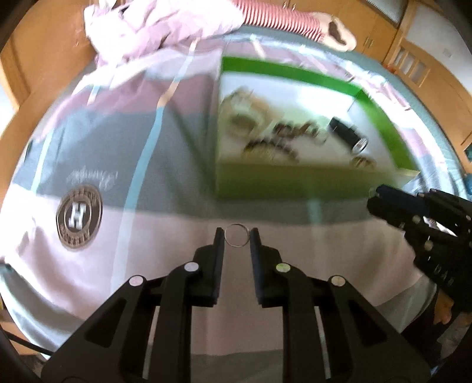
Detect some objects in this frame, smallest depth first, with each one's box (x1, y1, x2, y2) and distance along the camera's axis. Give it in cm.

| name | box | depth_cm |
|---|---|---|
| black cylinder | [329, 118, 368, 154] | 22.8 |
| green box | [216, 57, 419, 199] | 23.3 |

